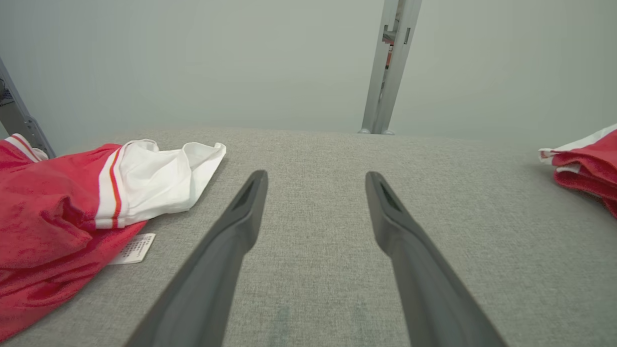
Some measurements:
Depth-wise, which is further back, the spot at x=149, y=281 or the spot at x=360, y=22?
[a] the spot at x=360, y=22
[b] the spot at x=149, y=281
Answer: a
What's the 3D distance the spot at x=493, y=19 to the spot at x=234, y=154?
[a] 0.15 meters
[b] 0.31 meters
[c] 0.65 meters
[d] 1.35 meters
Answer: c
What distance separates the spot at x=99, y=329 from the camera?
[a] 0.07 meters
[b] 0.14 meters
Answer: b
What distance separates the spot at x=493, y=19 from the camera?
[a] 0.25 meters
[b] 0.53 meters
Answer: b
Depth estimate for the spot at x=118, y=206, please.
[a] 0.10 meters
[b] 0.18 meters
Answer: b
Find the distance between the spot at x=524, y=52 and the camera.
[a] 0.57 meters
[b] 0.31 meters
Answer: a
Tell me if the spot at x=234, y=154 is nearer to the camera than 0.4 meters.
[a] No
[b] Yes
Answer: b
